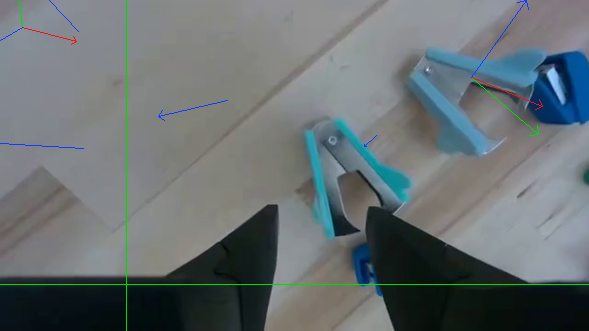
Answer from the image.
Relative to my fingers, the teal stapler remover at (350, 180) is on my right.
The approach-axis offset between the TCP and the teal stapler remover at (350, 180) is 51 mm.
